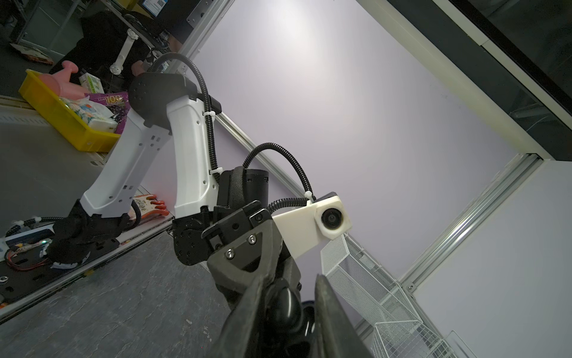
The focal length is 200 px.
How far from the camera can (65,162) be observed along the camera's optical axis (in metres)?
0.574

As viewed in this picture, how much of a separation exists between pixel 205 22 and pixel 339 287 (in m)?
0.839

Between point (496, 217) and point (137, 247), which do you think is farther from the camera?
point (496, 217)

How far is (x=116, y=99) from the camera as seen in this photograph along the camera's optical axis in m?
0.733

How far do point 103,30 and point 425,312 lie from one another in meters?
1.863

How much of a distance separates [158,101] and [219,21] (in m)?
0.478

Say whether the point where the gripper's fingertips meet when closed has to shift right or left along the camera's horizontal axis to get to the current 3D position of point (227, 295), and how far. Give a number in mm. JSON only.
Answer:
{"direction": "left", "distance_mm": 44}

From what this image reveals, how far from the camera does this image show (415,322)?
530mm

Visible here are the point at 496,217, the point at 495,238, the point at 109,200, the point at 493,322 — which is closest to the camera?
the point at 109,200

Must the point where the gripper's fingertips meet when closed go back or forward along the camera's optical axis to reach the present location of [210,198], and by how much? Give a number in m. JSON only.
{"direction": "forward", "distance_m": 0.165}

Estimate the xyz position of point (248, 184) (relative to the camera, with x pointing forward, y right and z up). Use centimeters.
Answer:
(25.0, -4.9, -1.2)

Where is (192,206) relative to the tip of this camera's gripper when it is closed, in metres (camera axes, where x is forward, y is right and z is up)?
(0.156, -0.120, 0.012)

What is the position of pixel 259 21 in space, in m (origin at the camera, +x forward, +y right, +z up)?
(0.634, -0.089, 0.451)

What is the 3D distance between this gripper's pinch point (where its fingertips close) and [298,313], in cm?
1.5

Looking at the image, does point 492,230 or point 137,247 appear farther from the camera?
point 492,230

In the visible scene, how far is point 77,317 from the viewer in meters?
0.363

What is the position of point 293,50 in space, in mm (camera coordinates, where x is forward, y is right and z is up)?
(638, 17, 366)

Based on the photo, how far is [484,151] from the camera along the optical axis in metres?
0.647

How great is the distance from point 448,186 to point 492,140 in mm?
189

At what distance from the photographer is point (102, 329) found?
0.373 meters

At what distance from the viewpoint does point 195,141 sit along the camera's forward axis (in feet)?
0.928

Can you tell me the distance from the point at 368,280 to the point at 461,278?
0.825 ft

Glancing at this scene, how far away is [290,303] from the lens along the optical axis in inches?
4.04

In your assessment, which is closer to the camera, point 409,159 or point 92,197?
point 92,197

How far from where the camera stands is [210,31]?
641 mm

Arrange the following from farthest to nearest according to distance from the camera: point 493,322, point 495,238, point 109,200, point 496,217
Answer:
point 496,217 > point 495,238 > point 493,322 > point 109,200

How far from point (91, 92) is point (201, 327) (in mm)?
866
